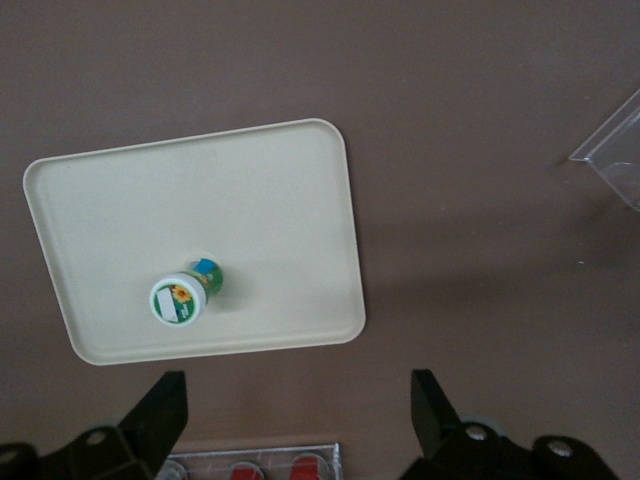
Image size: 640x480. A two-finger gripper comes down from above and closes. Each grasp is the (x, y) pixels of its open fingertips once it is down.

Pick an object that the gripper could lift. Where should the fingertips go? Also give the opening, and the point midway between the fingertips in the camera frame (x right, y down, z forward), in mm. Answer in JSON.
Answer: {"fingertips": [[162, 267], [211, 317]], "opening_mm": 74, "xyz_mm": [-148, 56, 414]}

